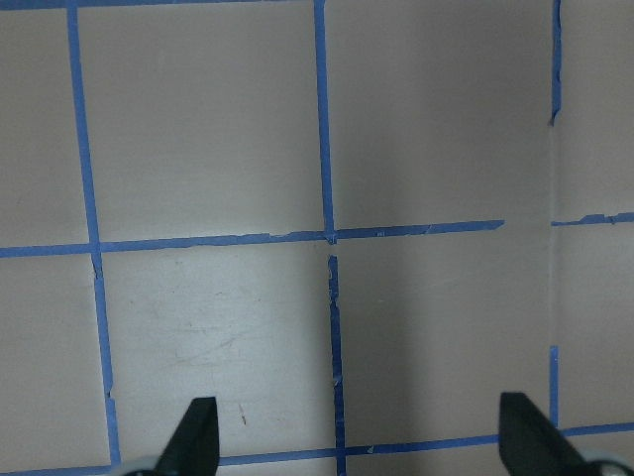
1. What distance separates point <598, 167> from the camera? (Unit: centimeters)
49
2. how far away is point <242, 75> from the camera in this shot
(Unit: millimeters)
456
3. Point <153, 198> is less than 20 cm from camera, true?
Nope.
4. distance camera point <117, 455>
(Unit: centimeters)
49
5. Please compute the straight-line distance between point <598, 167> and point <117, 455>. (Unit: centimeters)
60
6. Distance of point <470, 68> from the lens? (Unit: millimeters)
468
